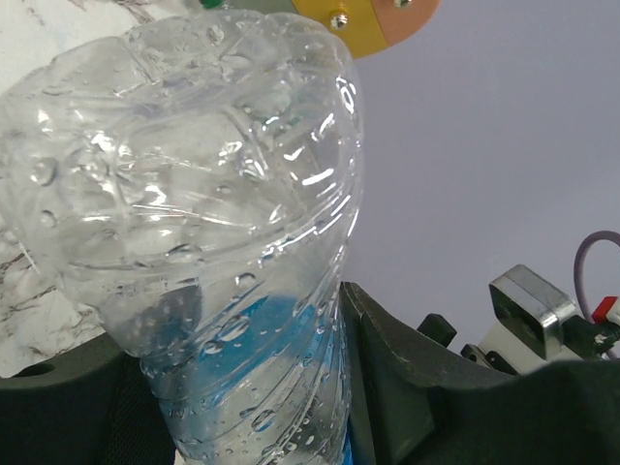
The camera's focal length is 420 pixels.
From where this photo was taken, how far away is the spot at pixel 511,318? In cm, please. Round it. 25 cm
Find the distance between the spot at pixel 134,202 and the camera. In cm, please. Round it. 9 cm
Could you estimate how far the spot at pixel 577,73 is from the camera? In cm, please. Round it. 67 cm
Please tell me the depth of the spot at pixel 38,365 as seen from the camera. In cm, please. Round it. 8 cm
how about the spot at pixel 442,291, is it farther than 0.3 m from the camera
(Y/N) Y
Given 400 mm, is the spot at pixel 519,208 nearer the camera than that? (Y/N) N
